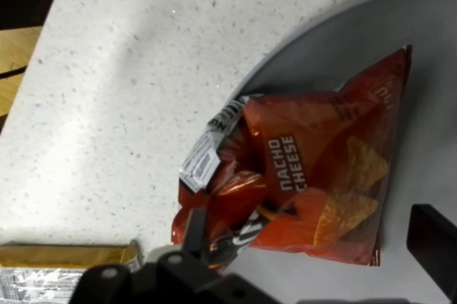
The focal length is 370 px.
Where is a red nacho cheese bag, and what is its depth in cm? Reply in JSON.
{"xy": [284, 171], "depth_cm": 15.8}
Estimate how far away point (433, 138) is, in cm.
22.0
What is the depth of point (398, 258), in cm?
25.8
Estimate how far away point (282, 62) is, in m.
0.20
